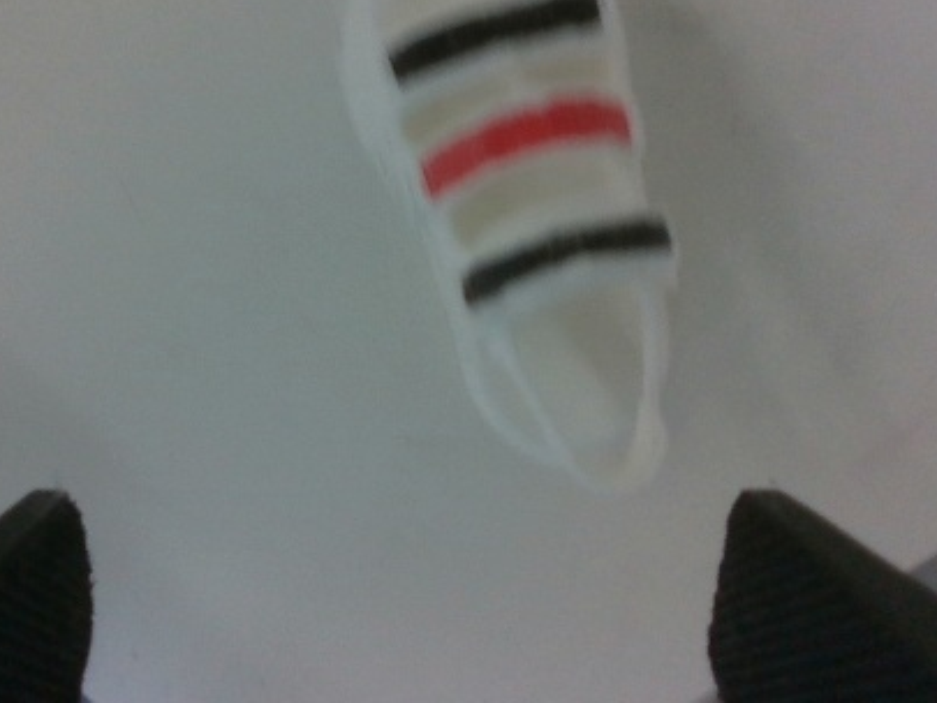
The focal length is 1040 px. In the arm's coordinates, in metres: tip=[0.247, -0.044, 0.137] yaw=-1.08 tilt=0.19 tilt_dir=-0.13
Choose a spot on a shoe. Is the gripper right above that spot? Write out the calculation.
Shoe: at (526, 172)
Going straight down, the gripper lands at: (318, 326)
Offset right in the image ~ 0.033 m
Offset up in the image ~ 0.039 m
Image right, in the arm's axes = (cos(yaw), sin(yaw)) = (cos(-1.08), sin(-1.08)) = (0.471, -0.882)
Image up, in the arm's axes = (-sin(yaw), cos(yaw)) = (0.882, 0.471)
Move = offset right * image right + offset up * image up = 0.033 * (0.471, -0.882) + 0.039 * (0.882, 0.471) = (0.050, -0.011) m
Goal = tip + move = (0.247, -0.044) + (0.050, -0.011) = (0.297, -0.055) m
Length of the move = sqrt(0.050**2 + (-0.011)**2) = 0.051 m
Lined up (within 0.02 m)? 0.051 >= 0.02, so no
